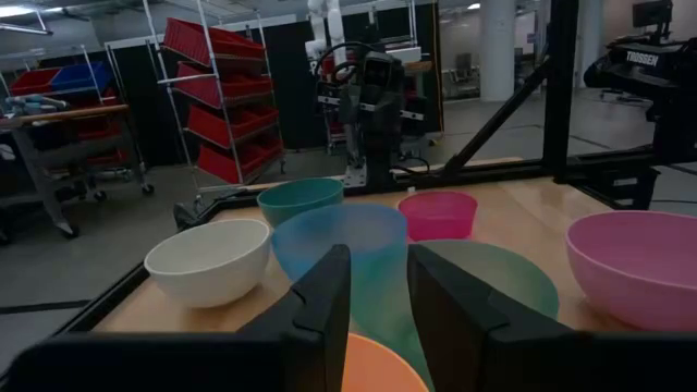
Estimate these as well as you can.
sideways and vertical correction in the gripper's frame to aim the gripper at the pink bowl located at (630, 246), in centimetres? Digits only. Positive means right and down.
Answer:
(+30.0, +12.7)
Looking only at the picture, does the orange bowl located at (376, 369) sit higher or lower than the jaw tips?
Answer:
lower
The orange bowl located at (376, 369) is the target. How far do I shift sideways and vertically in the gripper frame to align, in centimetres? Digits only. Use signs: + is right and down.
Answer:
(+0.7, +13.9)
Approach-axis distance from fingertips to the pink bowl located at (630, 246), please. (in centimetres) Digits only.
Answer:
25.3
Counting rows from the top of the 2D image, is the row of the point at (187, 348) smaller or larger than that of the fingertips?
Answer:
larger
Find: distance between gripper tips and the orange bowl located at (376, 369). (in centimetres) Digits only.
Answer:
16.8
